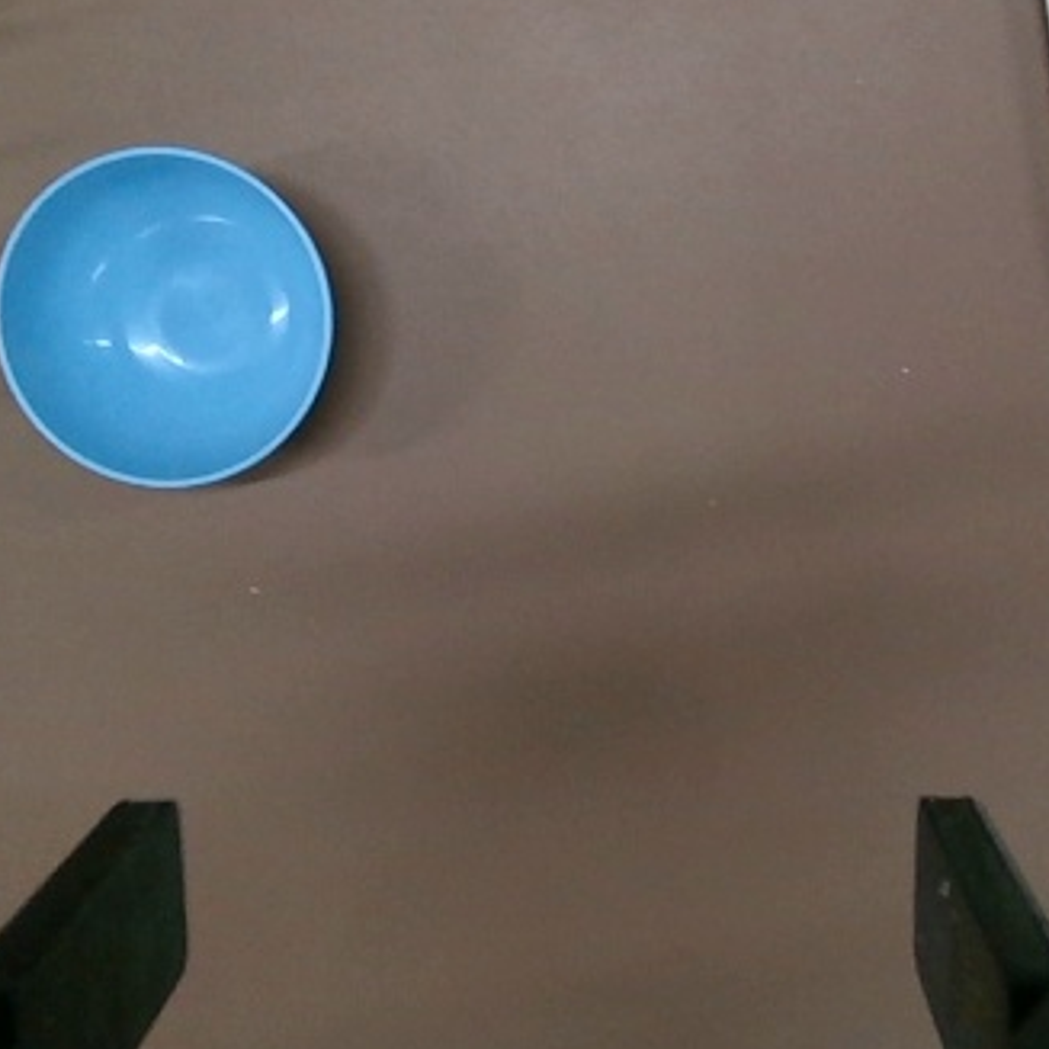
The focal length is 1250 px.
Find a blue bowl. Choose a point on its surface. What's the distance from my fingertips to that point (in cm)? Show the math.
Where the fingertips would meet: at (554, 824), depth ≈ 16.4 cm
Blue bowl: at (168, 319), depth ≈ 52.5 cm
Forward = object depth - fingertip depth = 52.5 - 16.4 = 36.1 cm
Right of the fingertips ≈ -18.6 cm
Down from the fingertips ≈ -7.7 cm
Straight-line distance = √(forward² + right² + down²) = √(36.1² + (-18.6)² + (-7.7)²) = 41.3 cm
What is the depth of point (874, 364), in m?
0.535
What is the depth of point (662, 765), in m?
0.549
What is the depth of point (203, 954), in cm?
55.7
